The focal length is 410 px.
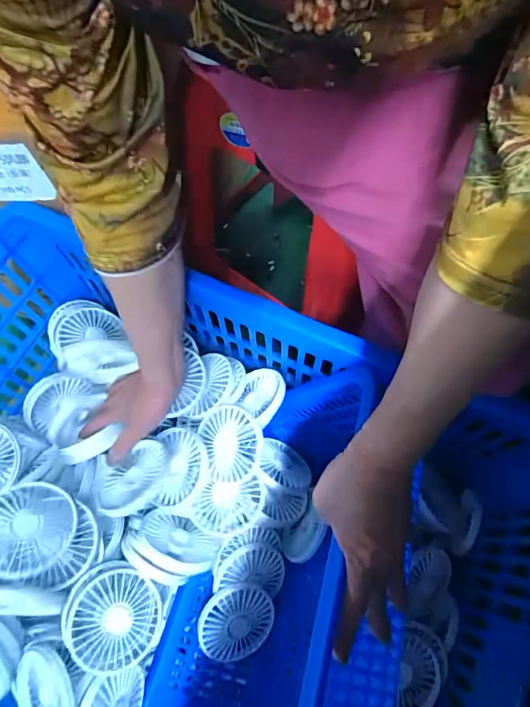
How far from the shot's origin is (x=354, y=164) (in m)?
0.30

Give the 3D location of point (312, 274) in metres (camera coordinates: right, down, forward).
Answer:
(0.065, -0.108, 0.563)

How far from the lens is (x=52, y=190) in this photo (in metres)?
0.45

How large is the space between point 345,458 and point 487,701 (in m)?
0.27

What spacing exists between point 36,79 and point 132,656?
47.3 centimetres

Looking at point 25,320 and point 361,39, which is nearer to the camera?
point 361,39

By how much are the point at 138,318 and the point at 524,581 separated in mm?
430

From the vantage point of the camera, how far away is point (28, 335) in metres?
0.55

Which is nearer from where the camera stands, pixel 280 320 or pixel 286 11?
pixel 286 11

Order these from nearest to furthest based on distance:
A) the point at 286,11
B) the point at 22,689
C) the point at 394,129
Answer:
the point at 286,11, the point at 394,129, the point at 22,689

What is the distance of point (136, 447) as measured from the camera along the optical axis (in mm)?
474

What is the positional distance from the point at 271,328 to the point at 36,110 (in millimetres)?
259

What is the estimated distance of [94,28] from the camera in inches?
8.16

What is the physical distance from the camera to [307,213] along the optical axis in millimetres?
936

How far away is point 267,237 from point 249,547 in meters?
0.66

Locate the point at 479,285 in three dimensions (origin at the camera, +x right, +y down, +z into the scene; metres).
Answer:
(0.113, -0.036, 0.219)

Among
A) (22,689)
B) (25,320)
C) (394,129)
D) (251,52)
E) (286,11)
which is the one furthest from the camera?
(25,320)

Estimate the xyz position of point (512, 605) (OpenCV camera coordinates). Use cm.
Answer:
(22.9, 23.3, 38.4)

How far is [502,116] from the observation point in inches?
7.97

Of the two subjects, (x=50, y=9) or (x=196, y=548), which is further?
(x=196, y=548)

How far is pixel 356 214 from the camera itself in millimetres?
312

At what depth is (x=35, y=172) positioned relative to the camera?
1.408ft

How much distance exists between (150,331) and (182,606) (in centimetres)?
32.8
